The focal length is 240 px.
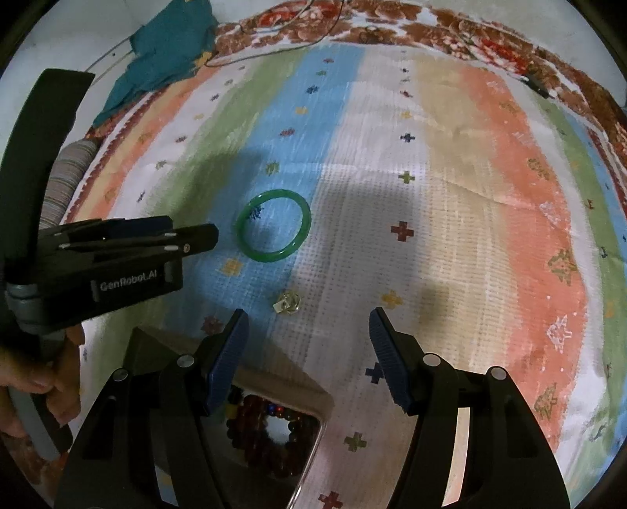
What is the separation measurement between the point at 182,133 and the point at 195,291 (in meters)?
0.279

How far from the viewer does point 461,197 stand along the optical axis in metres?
0.191

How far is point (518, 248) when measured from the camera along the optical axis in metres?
0.164

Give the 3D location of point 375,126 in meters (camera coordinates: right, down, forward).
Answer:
(0.073, -0.151, 0.245)

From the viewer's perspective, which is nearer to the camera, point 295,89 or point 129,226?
point 129,226

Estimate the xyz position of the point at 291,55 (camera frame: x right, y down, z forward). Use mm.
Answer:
(-46, -426, 378)

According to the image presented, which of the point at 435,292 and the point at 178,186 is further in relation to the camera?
the point at 178,186

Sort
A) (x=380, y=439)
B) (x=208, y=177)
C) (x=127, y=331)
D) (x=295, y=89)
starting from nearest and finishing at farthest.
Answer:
1. (x=380, y=439)
2. (x=127, y=331)
3. (x=208, y=177)
4. (x=295, y=89)

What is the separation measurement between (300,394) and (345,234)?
0.429 ft

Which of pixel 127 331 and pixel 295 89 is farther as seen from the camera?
pixel 295 89

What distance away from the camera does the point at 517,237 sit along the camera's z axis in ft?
0.549

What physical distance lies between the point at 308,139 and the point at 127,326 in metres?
0.289

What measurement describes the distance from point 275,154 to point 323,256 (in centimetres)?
13.8

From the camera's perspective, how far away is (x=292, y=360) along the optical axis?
17.1 centimetres

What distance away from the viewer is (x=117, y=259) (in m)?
0.070

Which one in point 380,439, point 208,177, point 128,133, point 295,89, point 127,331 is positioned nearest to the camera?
point 380,439

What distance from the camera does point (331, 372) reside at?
16.2 centimetres

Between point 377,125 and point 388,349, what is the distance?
0.817 ft

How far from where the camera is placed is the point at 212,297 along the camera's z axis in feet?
0.660

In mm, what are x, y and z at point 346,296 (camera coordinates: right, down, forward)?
(26, 31, 180)

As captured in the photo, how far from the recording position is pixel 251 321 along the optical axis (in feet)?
0.617

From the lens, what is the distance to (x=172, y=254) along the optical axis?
89 millimetres

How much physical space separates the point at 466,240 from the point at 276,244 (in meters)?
0.167
